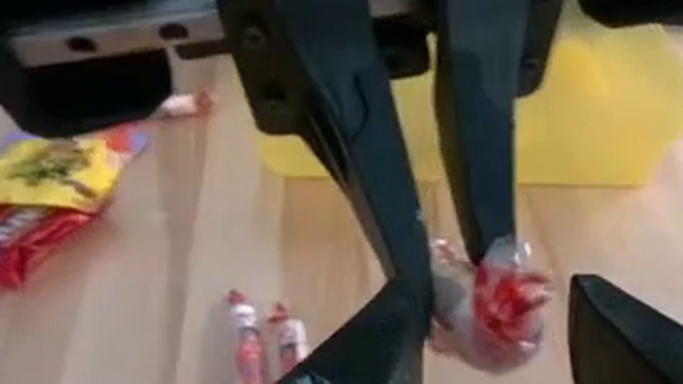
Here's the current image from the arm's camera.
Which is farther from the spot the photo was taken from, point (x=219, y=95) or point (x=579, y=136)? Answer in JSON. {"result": "point (x=219, y=95)"}
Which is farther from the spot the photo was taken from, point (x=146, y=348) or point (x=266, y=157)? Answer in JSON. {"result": "point (x=266, y=157)"}
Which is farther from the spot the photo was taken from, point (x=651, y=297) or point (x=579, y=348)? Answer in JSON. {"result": "point (x=651, y=297)"}
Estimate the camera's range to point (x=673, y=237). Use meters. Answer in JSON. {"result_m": 0.378}
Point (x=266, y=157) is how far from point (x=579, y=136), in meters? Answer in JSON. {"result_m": 0.177}
